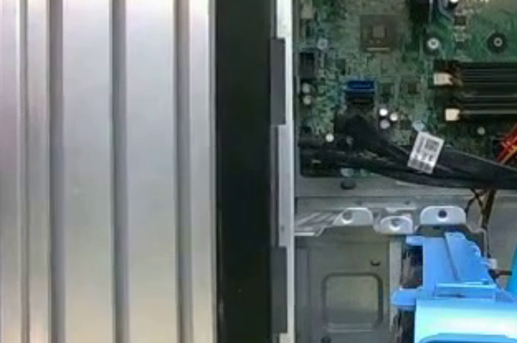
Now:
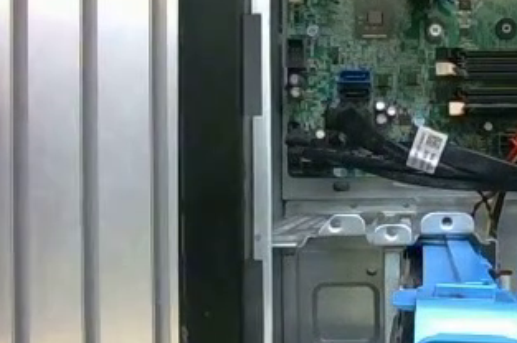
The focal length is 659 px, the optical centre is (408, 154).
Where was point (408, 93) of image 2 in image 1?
[409, 100]
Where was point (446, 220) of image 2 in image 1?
[442, 213]
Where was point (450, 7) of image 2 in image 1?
[446, 23]
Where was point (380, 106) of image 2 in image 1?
[383, 112]
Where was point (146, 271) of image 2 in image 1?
[170, 262]
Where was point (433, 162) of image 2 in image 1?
[431, 163]
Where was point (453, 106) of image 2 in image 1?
[449, 112]
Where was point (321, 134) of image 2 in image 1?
[330, 137]
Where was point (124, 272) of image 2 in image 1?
[151, 264]
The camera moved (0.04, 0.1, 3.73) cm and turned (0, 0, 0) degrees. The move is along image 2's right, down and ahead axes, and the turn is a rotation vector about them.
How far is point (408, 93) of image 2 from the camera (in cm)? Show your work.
Same point in image 1: (409, 100)
Lens distortion: small
With the camera's turn undone = (409, 100) rotated by (0, 0, 0) degrees = (409, 100)
Shift in y = 100 - 93 = 7 px, too small to triangulate
Depth ≈ 35.7 cm
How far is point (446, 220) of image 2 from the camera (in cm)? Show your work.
Same point in image 1: (442, 213)
Lens distortion: small
With the camera's turn undone = (442, 213) rotated by (0, 0, 0) degrees = (442, 213)
Shift in y = 213 - 220 = -7 px, too small to triangulate
Depth ≈ 22.6 cm
